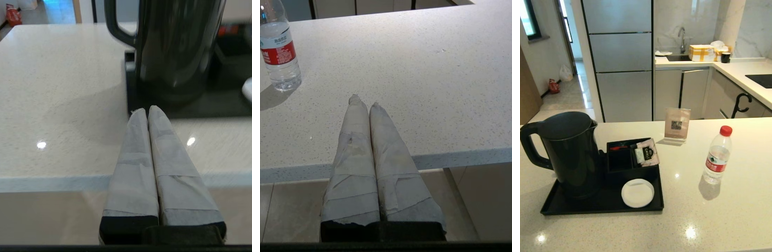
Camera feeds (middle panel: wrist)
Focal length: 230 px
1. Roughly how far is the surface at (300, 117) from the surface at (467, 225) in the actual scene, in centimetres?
It's about 106.6 cm.
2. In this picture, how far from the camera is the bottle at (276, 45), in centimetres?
It's 37.9 cm away.
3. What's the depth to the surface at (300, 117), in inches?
The surface at (300, 117) sits about 15.2 in away.
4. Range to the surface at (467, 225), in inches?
Around 45.5 in.
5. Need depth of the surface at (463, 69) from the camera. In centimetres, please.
The depth is 51.0 cm.
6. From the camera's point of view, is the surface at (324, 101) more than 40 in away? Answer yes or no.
No
